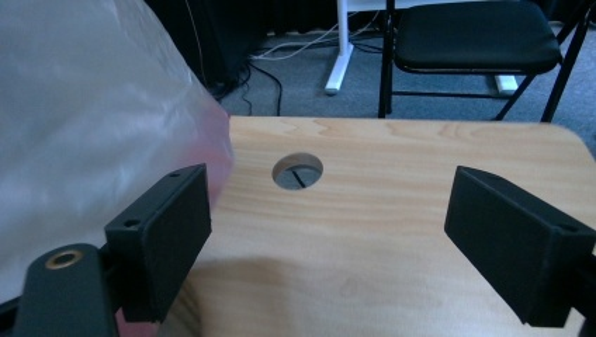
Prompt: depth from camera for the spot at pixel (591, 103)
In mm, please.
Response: 1145 millimetres from the camera.

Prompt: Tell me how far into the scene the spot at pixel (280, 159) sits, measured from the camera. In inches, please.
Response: About 12.3 inches from the camera.

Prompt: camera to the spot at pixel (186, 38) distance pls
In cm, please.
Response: Its depth is about 135.3 centimetres.

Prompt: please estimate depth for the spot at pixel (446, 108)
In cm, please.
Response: Its depth is about 125.3 centimetres.

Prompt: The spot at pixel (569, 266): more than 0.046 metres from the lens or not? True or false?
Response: true

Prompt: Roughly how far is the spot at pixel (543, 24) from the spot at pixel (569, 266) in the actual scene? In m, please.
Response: It's about 0.976 metres.

